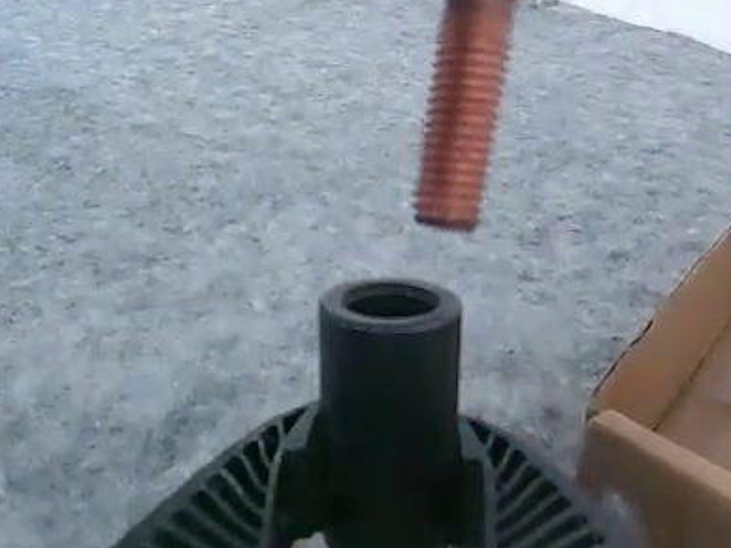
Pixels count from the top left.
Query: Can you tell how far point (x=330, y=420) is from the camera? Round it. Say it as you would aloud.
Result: Eleven centimetres.
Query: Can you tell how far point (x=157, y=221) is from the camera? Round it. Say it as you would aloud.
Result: Twenty-eight centimetres.
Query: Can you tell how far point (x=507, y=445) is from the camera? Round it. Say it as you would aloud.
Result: Eleven centimetres.
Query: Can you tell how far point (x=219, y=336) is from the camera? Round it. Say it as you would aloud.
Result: Twenty-three centimetres.
